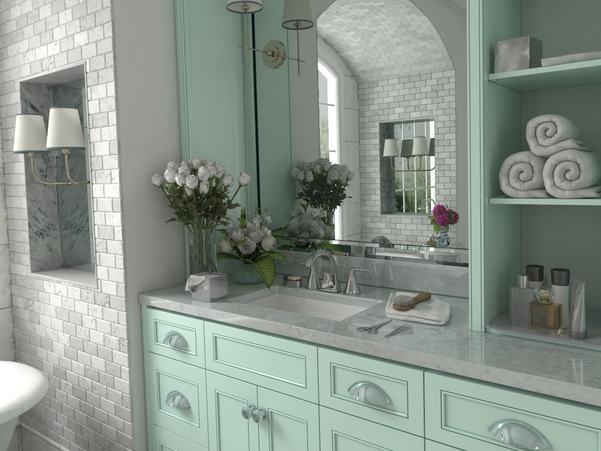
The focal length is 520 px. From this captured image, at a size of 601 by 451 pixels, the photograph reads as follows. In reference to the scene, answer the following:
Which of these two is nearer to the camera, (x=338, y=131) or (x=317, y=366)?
(x=317, y=366)

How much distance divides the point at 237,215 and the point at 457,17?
1514 mm

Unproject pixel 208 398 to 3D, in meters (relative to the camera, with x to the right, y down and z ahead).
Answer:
(-0.40, 0.83, 2.23)

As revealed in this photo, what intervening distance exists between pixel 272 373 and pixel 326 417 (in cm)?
27

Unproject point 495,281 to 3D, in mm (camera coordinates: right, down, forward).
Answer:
(693, 277, 1846)

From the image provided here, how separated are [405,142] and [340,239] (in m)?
0.59

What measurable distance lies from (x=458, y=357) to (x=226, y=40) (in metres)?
2.06

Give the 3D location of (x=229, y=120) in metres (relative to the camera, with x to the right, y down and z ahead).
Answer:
(-0.39, -0.46, 2.86)

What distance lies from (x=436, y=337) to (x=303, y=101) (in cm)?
145

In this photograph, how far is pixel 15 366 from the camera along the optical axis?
2.64m

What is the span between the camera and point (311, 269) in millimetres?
2503

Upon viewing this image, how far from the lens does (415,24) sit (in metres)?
2.30

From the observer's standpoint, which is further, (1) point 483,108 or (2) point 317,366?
(2) point 317,366

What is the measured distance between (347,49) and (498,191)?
1.08m

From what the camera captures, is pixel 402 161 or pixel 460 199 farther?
pixel 402 161

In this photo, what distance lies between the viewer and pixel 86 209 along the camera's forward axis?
293 cm

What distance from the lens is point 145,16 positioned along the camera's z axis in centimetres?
249

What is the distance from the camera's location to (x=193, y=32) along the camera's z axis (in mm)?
2654

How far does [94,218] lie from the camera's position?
2.55m

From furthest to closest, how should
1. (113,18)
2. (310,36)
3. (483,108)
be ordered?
(310,36) → (113,18) → (483,108)

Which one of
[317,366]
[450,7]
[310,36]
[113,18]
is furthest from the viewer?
[310,36]

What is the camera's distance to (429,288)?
7.63 feet

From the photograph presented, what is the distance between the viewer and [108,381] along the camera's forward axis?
2566 mm
